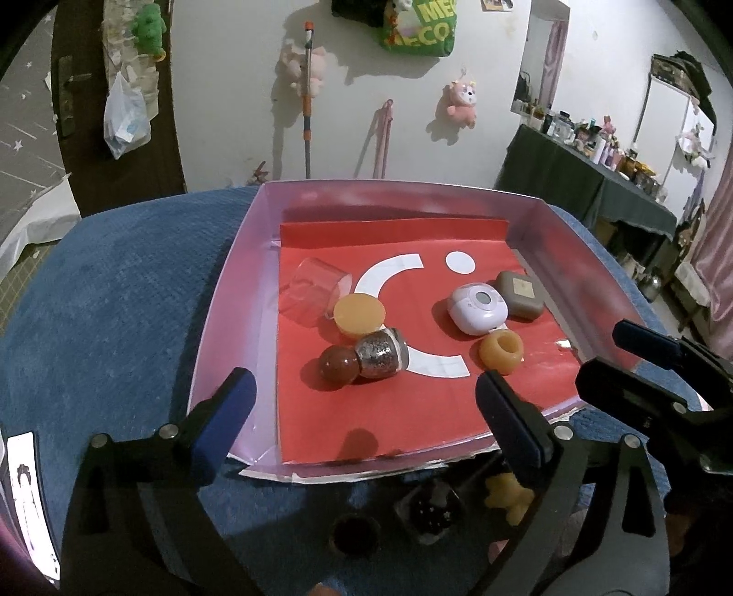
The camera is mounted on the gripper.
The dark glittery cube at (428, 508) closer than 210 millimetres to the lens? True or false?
True
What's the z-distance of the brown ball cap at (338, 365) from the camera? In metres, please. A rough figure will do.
0.17 metres
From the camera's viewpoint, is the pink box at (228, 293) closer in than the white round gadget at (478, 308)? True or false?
True
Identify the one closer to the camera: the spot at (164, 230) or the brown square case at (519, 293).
The brown square case at (519, 293)
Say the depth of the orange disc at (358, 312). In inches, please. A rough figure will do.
8 inches
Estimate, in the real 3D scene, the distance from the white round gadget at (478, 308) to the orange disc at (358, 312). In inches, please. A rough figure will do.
4 inches
